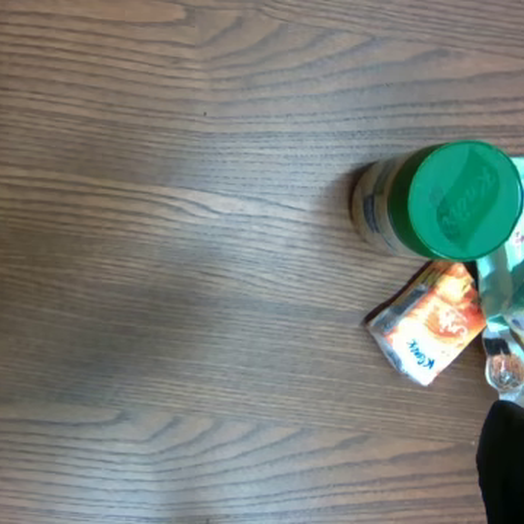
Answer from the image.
Prompt: For the green lid located at [454, 194], is its width over 3 cm? (yes/no)
Response: Yes

Prompt: Camera-to-green lid located at [454, 194] range (cm)?
Response: 25.2 cm

